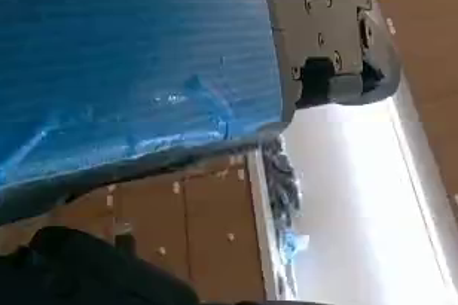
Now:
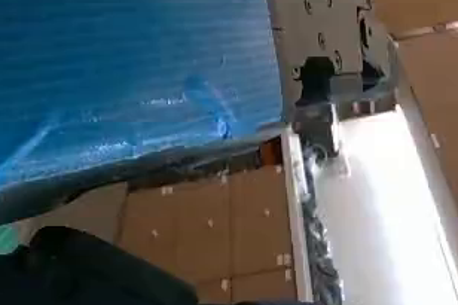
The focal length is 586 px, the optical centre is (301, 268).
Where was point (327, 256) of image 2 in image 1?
[282, 153]
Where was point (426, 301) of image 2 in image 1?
[383, 196]
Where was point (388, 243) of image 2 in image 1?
[345, 138]
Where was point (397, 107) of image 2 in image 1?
out of view
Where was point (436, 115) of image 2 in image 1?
out of view
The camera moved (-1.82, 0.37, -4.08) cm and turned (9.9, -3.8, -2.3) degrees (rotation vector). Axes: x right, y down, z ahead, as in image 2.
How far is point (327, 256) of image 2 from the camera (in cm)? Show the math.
Match in image 1: (282, 153)
Lens distortion: small
Corrected for the turn = (282, 153) rotated by (-9.9, 3.8, 2.3) degrees = (323, 256)
Parallax in x = 323 - 327 = -4 px, too small to triangulate
Estimated depth ~ 275.8 cm
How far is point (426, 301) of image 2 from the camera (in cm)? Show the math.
Match in image 1: (383, 196)
Lens distortion: small
Corrected for the turn = (383, 196) rotated by (-9.9, 3.8, 2.3) degrees = (423, 302)
Parallax in x = 423 - 426 = -3 px, too small to triangulate
Estimated depth ~ 257.3 cm
